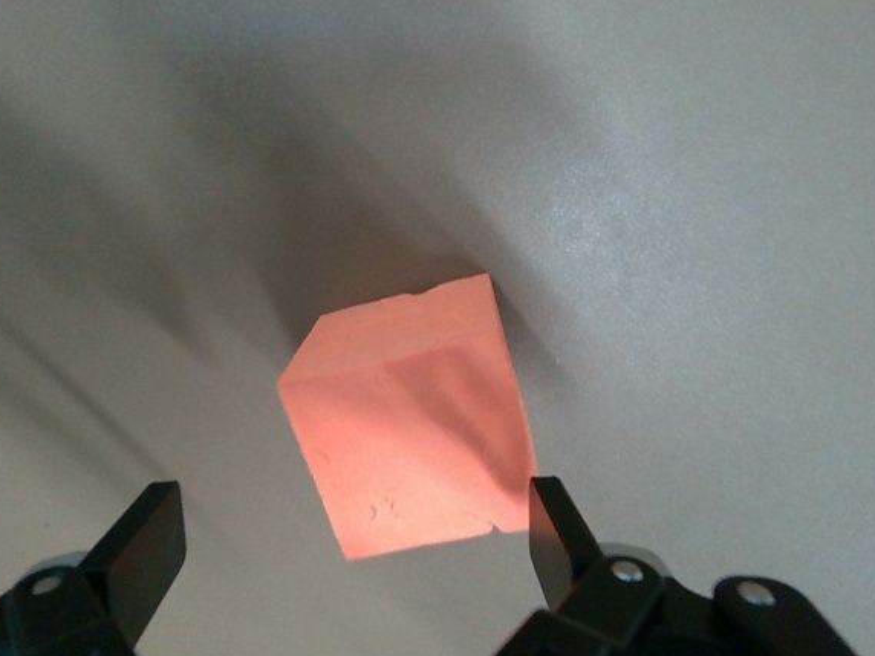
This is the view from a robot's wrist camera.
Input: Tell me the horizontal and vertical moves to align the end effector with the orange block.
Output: 1.2cm to the right, 3.2cm up
